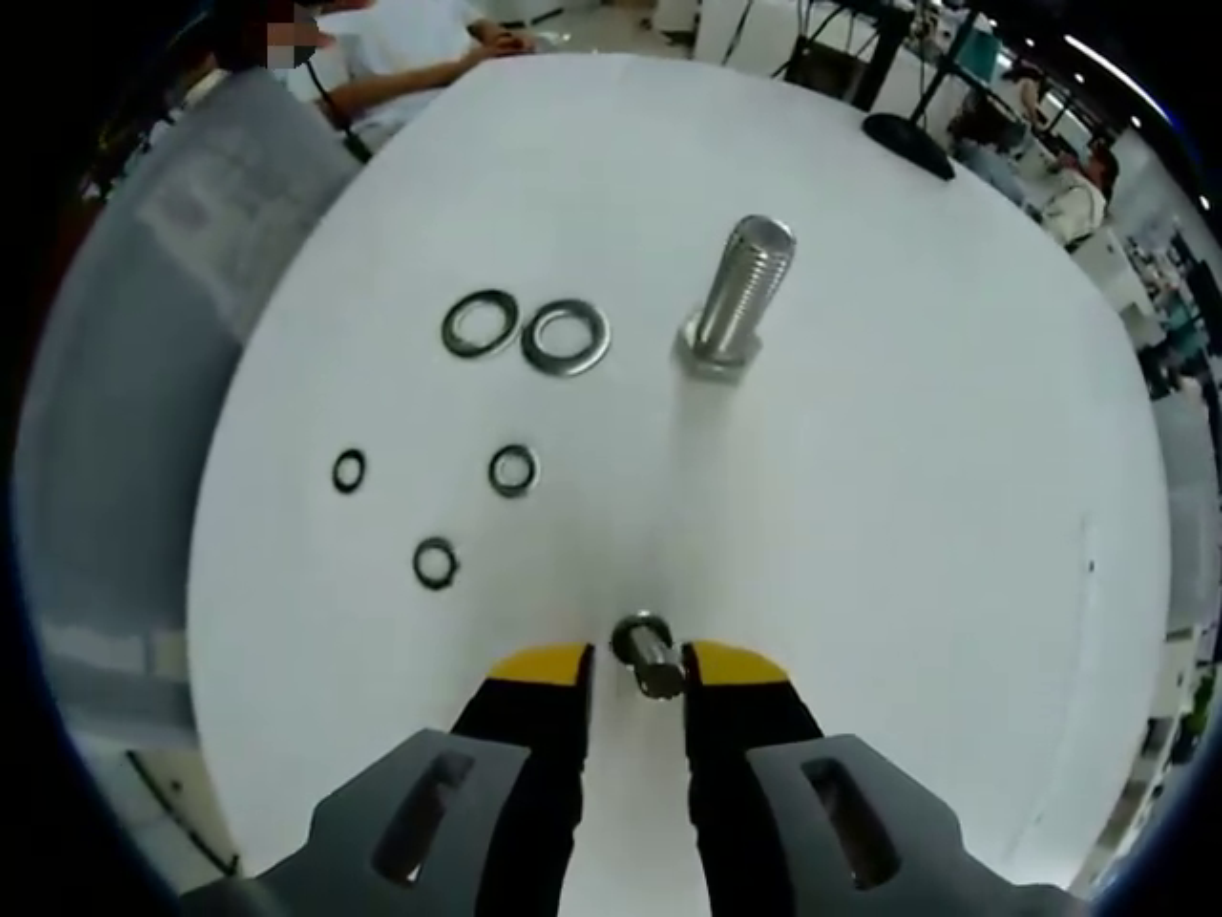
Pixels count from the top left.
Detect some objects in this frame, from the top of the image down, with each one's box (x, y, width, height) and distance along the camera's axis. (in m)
large metal bolt: [676, 216, 120, 166], 0.133 m
metal washer: [441, 288, 78, 71], 0.157 m
metal washer: [521, 298, 90, 80], 0.150 m

